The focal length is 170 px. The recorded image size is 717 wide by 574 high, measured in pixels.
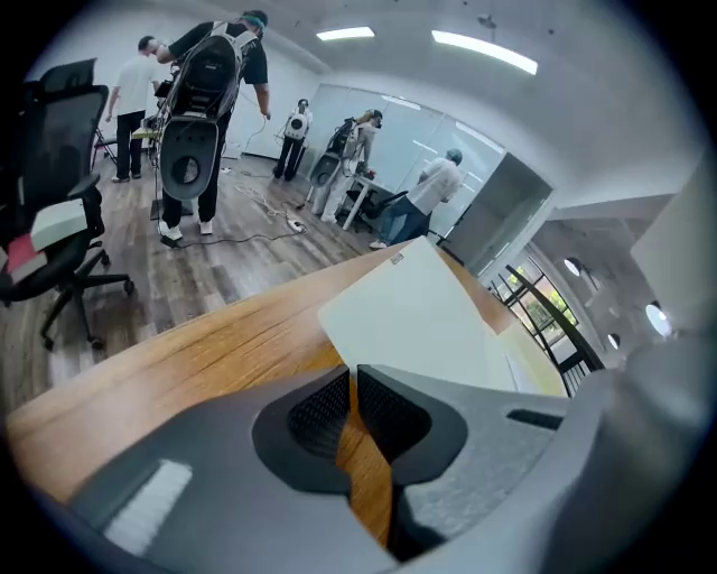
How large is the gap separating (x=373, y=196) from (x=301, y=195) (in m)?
1.216

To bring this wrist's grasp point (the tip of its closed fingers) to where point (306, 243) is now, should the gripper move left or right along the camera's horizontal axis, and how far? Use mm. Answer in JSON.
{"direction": "left", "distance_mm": 507}

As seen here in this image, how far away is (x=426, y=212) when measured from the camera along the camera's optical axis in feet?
6.081

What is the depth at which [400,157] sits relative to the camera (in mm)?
2414

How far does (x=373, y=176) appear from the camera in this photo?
2361mm

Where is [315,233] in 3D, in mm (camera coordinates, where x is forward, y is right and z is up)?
(1886, -465, 583)

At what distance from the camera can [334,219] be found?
2301mm

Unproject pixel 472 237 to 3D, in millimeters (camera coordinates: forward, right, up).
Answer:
(4768, 3814, 1530)

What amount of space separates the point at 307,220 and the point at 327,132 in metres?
2.558

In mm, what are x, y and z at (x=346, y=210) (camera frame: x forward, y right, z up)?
(2982, -161, 1370)

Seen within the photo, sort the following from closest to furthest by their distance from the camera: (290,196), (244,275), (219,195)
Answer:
(244,275) → (219,195) → (290,196)

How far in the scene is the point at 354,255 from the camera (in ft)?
6.378

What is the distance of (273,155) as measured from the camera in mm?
3570

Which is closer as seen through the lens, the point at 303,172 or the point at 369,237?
the point at 369,237

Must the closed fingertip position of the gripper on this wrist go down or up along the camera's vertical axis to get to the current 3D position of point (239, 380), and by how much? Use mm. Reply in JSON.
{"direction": "down", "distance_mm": 28}

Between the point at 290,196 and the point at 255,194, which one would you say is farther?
the point at 290,196

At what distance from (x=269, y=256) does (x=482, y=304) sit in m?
1.420

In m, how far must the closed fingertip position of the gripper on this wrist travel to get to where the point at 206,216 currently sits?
1.615

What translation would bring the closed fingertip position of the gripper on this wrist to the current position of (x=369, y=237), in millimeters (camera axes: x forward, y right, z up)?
(2448, 205, 781)

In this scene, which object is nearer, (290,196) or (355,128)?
(355,128)

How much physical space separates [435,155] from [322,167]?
5.908 feet

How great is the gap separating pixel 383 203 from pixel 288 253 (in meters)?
1.593

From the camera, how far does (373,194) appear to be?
263.1cm

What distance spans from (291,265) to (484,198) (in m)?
5.652

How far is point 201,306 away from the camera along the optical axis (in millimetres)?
748

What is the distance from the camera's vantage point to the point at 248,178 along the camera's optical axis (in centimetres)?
220.3

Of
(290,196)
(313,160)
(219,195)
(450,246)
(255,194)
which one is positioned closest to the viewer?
(219,195)
